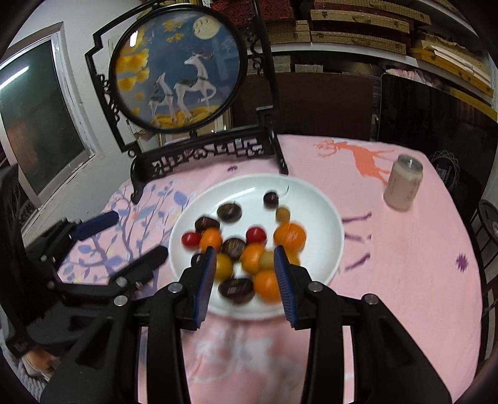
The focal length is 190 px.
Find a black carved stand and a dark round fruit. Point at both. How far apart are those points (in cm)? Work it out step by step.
Black carved stand: at (177, 71), depth ≈ 30.7 cm
Dark round fruit: at (229, 212), depth ≈ 31.0 cm
Offset in the image plane ≈ 30.7 cm
Depth offset = 31.0 − 30.7 = 0.3 cm
Straight-line distance = √(offset in the image plane² + depth offset²) = √(30.7² + 0.3²) = 30.7 cm
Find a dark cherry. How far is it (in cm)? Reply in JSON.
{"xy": [270, 199], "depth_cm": 31.6}
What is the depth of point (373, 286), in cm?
19.6
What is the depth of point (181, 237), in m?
0.28
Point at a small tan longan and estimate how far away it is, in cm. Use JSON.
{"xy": [282, 213], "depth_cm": 29.3}
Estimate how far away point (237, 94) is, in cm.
35.9
